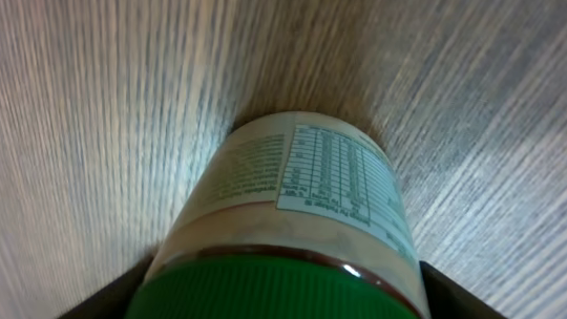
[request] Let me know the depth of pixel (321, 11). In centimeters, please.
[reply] 9.4 cm.
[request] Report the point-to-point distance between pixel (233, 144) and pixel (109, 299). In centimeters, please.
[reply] 5.3 cm.
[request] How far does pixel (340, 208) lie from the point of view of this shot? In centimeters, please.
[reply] 7.5 cm.
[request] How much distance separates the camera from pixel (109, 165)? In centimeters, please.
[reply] 13.9 cm.
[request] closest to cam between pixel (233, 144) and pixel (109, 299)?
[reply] Pixel (109, 299).
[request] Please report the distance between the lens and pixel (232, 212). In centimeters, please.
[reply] 7.3 cm.
